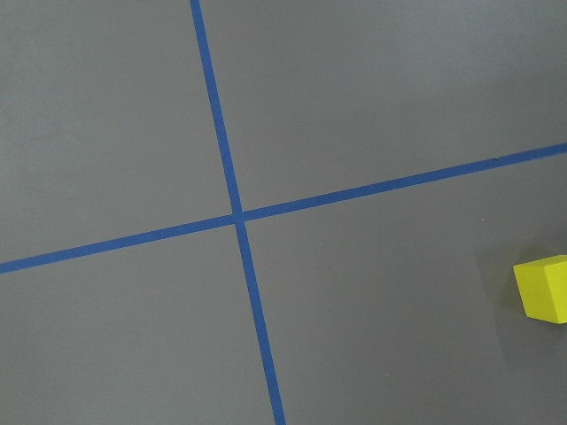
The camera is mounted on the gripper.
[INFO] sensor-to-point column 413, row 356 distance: 40 cm
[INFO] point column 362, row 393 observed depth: 39 cm
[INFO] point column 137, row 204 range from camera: 41 cm
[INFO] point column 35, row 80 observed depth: 43 cm
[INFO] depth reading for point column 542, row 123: 42 cm
